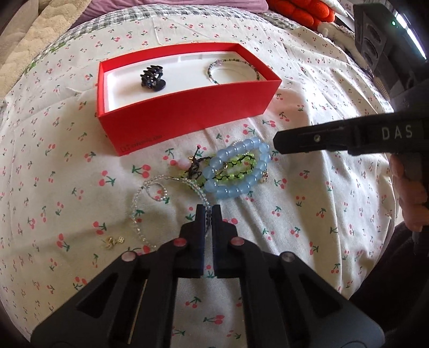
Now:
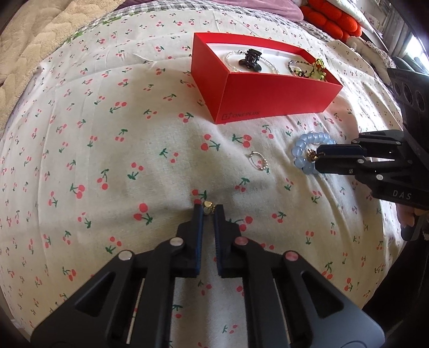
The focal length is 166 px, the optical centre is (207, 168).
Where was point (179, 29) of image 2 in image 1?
[116, 45]
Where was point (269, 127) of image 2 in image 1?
[173, 152]
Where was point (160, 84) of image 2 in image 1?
[79, 121]
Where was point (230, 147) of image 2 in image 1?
[127, 180]
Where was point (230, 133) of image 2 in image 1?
[130, 165]
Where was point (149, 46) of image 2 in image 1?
[79, 76]
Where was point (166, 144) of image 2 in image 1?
[75, 184]
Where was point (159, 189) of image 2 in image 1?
[73, 223]
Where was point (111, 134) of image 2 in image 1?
[46, 176]
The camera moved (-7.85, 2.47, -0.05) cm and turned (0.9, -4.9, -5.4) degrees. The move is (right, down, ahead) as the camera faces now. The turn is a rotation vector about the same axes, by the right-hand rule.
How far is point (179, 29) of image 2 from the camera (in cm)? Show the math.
Same point in image 1: (116, 45)
Lens distortion: too large to triangulate
Depth by eye ≈ 23.2 cm
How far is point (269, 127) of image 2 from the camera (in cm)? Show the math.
Same point in image 1: (173, 152)
Lens distortion: too large to triangulate
Depth by eye ≈ 15.2 cm
